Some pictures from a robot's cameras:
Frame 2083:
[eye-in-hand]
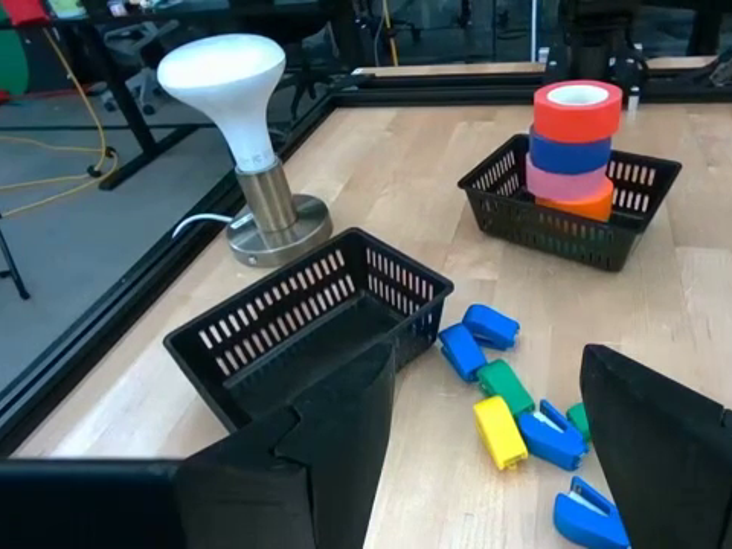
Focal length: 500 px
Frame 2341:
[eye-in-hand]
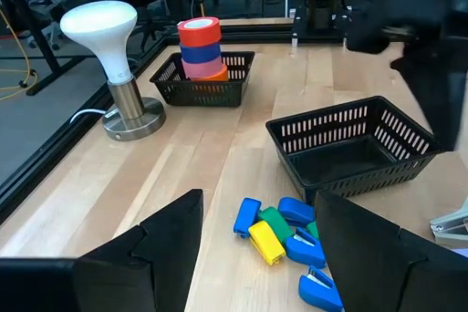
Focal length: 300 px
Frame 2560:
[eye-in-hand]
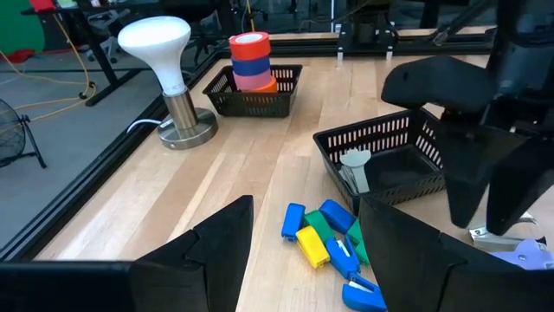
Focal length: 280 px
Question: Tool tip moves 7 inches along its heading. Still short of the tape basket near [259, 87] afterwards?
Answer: Yes.

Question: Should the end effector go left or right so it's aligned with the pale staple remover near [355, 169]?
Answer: It's right for the pale staple remover near [355, 169].

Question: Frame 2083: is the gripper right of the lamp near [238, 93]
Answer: Yes.

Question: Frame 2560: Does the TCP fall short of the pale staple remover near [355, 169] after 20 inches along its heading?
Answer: No.

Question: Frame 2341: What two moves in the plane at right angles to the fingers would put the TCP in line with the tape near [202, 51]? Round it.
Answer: The move is 2 inches left and 2 inches up.

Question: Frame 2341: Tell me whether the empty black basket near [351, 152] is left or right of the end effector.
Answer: I'm going with right.

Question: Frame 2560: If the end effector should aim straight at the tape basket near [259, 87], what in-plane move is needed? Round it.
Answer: Correction is 2 inches left and 0 inches up.

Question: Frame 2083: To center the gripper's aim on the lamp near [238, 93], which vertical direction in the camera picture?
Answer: It has to go up to point at the lamp near [238, 93].

